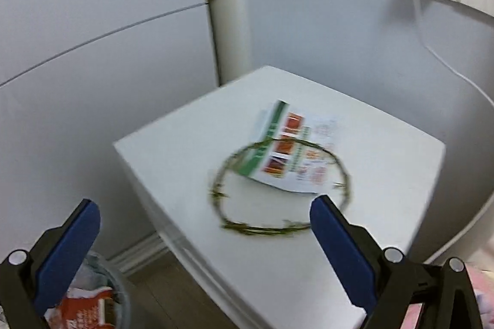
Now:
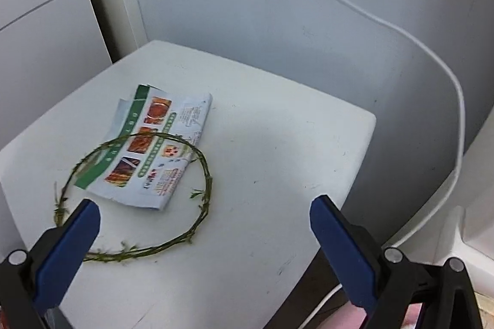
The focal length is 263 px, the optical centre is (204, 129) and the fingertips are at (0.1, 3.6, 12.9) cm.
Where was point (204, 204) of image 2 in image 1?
[346, 193]
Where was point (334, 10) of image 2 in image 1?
[423, 61]
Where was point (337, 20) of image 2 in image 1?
[424, 69]
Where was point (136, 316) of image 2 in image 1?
[301, 276]
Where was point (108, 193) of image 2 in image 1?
[269, 181]
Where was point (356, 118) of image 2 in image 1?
[433, 146]
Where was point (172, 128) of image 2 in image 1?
[309, 138]
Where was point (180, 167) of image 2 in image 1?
[324, 166]
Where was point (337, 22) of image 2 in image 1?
[423, 71]
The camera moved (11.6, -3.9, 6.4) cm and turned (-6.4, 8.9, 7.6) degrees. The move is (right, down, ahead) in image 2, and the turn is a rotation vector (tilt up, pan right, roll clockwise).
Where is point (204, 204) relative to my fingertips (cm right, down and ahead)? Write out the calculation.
In image 1: (346, 193)
Lens distortion: too large to triangulate
Depth ~ 20.5 cm
Right of the camera ~ 0.0 cm
Down from the camera ~ 6.0 cm
From the fingertips = (right, down, depth) - fingertips = (0.0, 6.0, 20.5) - (0.1, 3.6, 12.9) = (-0.1, 2.4, 7.6) cm
If I closed now, would that point be between the fingertips? no
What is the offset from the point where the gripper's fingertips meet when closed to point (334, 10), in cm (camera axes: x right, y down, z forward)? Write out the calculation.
In image 1: (423, 61)
Lens distortion: too large to triangulate
Depth ~ 24.8 cm
Right of the camera ~ 14.7 cm
Down from the camera ~ -13.5 cm
From the fingertips = (right, down, depth) - fingertips = (14.7, -13.5, 24.8) - (0.1, 3.6, 12.9) = (14.6, -17.1, 11.9) cm
If I closed now, would that point be between the fingertips? no
